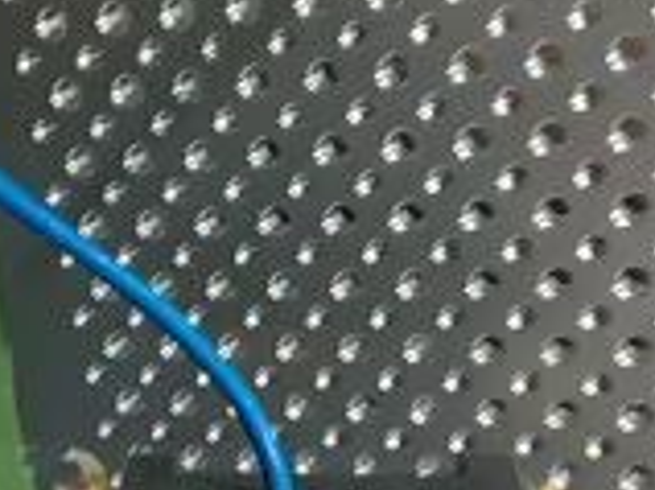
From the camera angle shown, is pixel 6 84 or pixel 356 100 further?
pixel 6 84

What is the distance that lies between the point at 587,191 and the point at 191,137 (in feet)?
0.370

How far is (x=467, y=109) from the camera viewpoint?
0.333 meters

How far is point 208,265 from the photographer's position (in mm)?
374

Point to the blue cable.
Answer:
[43, 212]

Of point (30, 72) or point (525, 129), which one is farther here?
point (30, 72)

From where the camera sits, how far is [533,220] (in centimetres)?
33.8

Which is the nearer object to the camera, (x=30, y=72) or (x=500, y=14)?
(x=500, y=14)

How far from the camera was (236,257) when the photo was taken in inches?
14.60

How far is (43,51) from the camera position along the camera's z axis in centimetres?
36.7

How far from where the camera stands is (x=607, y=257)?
1.099 feet

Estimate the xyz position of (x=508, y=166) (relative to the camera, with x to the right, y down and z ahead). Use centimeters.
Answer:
(4.8, -2.1, 33.6)

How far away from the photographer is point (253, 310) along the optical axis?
37.6 cm

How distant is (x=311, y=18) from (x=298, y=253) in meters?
0.067

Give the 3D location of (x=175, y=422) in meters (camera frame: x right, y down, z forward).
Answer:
(-0.050, 0.057, 0.398)

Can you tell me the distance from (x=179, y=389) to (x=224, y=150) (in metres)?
0.082

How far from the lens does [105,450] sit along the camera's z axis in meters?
0.411

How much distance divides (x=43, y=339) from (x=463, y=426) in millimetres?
140
